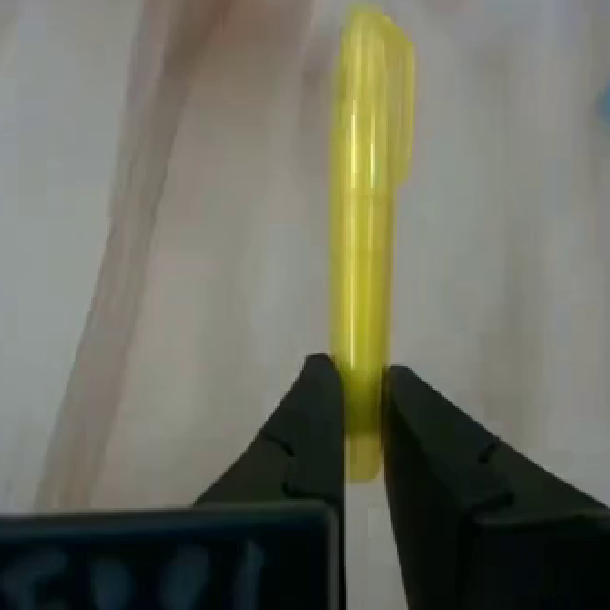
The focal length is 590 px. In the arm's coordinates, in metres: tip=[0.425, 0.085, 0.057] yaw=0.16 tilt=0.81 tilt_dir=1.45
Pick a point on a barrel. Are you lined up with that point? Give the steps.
Barrel: pixel (361, 408)
Going straight down, the gripper lands at: (307, 433)
Offset right in the picture: about -0.005 m, after correcting for the viewing angle (in raw pixels, the point is right of the landing spot)
Offset up in the picture: about -0.006 m, after correcting for the viewing angle (in raw pixels, the point is above the landing spot)
Picture right, in the arm's axes = (cos(yaw), sin(yaw)) = (cos(0.16), sin(0.16)) = (0.987, 0.159)
Picture up, in the arm's axes = (-sin(yaw), cos(yaw)) = (-0.159, 0.987)
Move = offset right * picture right + offset up * picture up = -0.005 * (0.987, 0.159) + (-0.006) * (-0.159, 0.987) = (-0.004, -0.007) m
Target = tip + move = (0.425, 0.085) + (-0.004, -0.007) = (0.421, 0.078) m
Distance to move = sqrt((-0.004)^2 + (-0.007)^2) = 0.008 m
Lined up (within 0.02 m)? 0.008 < 0.02, so yes
